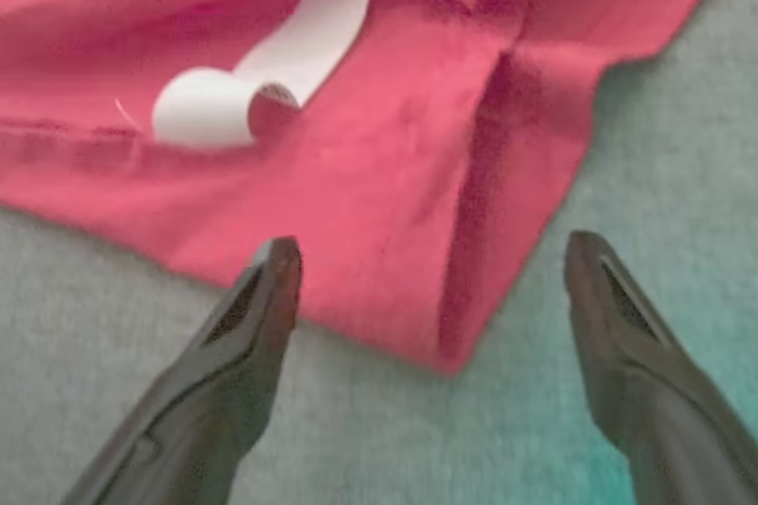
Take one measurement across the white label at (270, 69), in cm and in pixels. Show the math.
True span: about 5.6 cm
Edges: (165, 144), (368, 2)
Apparent span = sqrt((368 - 165)^2 + (144 - 2)^2) = 248 px
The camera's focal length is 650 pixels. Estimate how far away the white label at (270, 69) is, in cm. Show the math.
Distance from the camera = focal length * true span / apparent span = 650 * 5.6 / 248 = 14.7 cm
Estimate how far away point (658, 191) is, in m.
0.121
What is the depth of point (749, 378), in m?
0.102
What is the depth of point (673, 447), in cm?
7.1
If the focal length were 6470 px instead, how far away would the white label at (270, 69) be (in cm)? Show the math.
Distance from the camera = focal length * true span / apparent span = 6470 * 5.6 / 248 = 146.1 cm
